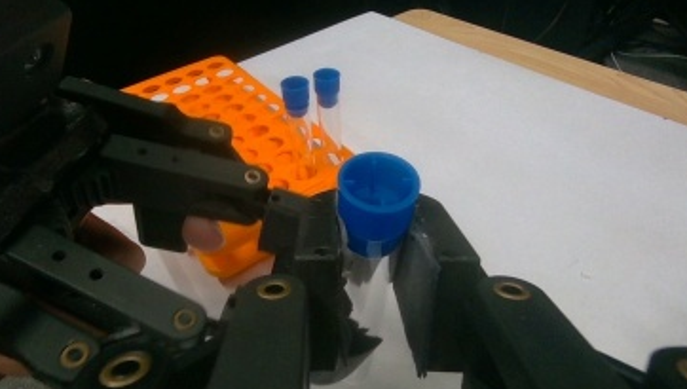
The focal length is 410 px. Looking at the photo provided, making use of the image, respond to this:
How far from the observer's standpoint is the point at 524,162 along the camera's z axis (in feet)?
1.14

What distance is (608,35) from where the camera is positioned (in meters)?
1.61

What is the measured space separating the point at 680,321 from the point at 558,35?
4.817ft

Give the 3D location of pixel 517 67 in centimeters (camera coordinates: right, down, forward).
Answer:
(19.0, -13.9, 46.2)

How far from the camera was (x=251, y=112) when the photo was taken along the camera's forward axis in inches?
13.56

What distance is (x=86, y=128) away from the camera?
0.411 ft

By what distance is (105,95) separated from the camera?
0.14 metres

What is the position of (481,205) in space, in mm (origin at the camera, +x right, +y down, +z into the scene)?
(103, 9, 313)

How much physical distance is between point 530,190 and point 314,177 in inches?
6.64

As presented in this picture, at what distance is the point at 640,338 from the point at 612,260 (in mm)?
54

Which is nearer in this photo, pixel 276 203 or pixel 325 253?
pixel 325 253

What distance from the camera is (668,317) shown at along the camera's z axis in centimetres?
23.8

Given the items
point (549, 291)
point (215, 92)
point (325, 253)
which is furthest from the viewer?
point (215, 92)

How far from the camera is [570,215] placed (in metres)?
0.30

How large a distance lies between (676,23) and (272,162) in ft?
6.42

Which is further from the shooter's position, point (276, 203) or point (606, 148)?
point (606, 148)

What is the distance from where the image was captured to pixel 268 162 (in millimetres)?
293
